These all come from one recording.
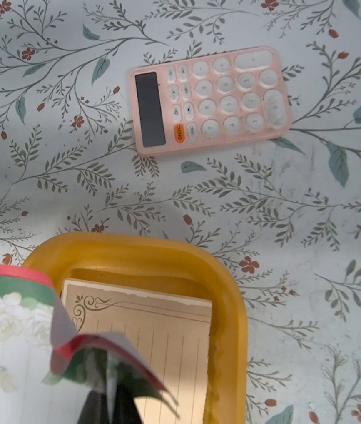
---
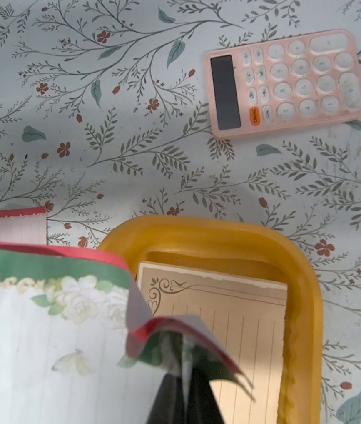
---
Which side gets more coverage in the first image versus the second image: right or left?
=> Right.
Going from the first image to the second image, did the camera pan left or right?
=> Left.
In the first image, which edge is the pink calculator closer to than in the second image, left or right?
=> Left.
